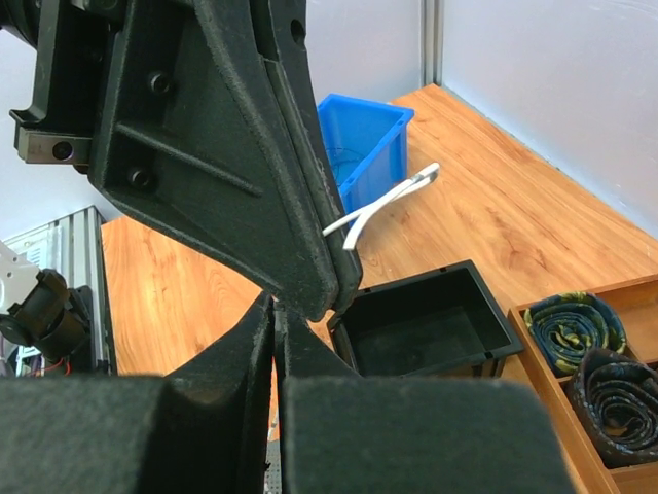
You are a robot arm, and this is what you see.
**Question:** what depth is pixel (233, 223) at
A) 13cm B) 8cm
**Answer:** A) 13cm

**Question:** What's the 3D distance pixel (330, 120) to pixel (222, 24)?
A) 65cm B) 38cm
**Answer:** A) 65cm

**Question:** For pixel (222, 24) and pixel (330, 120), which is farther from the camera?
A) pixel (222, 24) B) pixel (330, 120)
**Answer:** B) pixel (330, 120)

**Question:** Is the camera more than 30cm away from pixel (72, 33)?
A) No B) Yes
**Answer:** A) No

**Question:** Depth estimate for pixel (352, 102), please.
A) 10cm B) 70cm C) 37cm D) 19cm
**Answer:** B) 70cm

